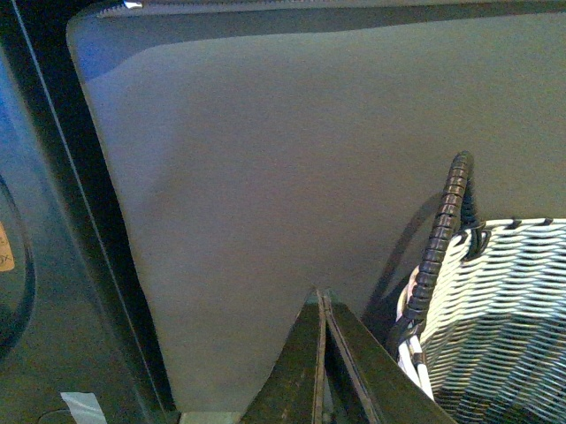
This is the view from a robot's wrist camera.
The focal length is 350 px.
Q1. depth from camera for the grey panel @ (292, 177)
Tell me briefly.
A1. Roughly 28.8 cm.

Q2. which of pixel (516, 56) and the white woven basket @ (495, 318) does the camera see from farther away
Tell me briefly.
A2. Looks like the white woven basket @ (495, 318).

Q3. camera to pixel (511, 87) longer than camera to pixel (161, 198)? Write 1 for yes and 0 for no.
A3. 0

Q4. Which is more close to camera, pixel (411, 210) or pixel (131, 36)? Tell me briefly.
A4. Pixel (131, 36), it seems.

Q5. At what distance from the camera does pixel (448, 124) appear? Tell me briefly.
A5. Looks like 26.6 cm.

